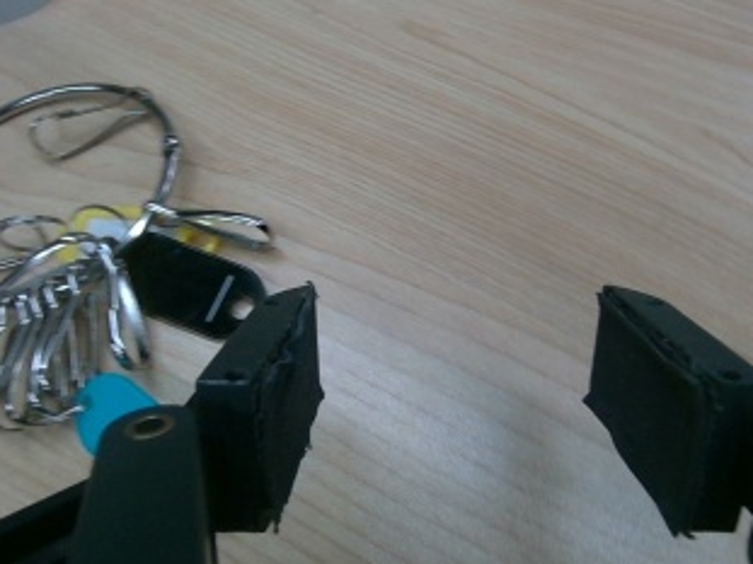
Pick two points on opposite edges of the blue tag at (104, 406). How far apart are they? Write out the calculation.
True span ~ 1.6 cm
Edge pixels: (78, 427), (134, 384)
Span in the image = sqrt((134 - 78)**2 + (427 - 384)**2) = 71 px
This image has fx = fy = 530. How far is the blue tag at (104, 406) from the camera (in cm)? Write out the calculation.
Distance from the camera = focal length * true span / span in the image = 530 * 1.6 / 71 = 11.9 cm
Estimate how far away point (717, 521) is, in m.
0.07
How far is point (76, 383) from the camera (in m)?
0.14
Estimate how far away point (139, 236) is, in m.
0.15
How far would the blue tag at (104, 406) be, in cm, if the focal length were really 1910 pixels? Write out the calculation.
Distance from the camera = focal length * true span / span in the image = 1910 * 1.6 / 71 = 43.0 cm
